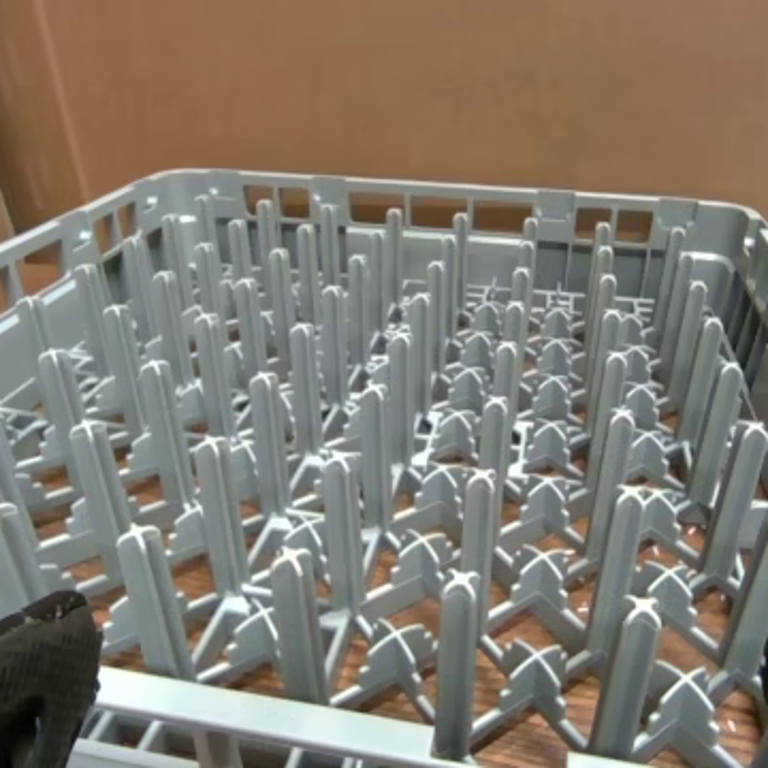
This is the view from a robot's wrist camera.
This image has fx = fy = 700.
Q: Along the approach vector, what's the offset from the TCP to the rack at 432,427? No need to be exact. Answer in a sentence.
A: Projected onto the approach axis, the distance from the fingertips to the rack at 432,427 comes to 29 centimetres.
